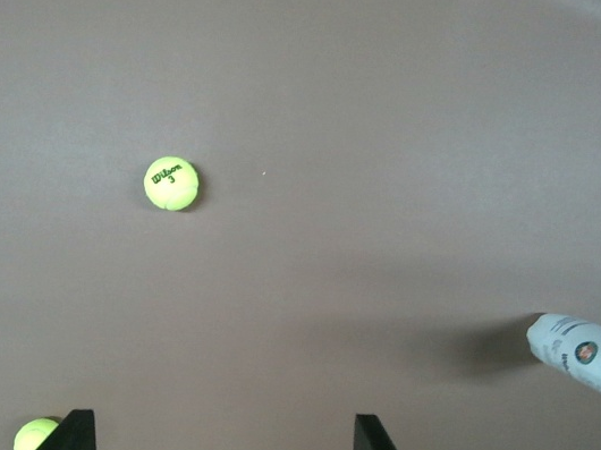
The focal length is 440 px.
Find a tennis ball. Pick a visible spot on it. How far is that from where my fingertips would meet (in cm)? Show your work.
Where the fingertips would meet: pixel (225, 438), depth ~ 16.4 cm
Tennis ball: pixel (170, 181), depth ~ 54.3 cm
Forward = object depth - fingertip depth = 54.3 - 16.4 = 37.9 cm
Right of the fingertips ~ -9.1 cm
Down from the fingertips ~ -17.4 cm
Straight-line distance = sqrt(forward**2 + right**2 + down**2) = sqrt(37.9**2 + (-9.1)**2 + (-17.4)**2) = 42.7 cm
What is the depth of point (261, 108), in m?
0.587
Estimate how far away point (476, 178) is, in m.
0.598
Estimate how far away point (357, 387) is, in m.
0.645
